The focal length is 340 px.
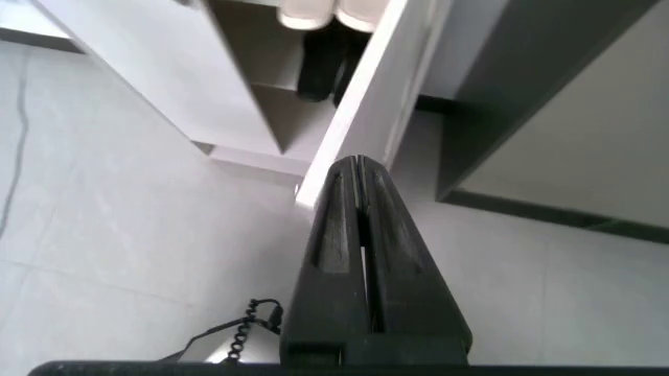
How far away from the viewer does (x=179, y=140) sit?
118.9cm

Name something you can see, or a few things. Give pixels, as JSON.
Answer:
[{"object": "coiled cable", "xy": [246, 324]}, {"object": "door", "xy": [382, 94]}]
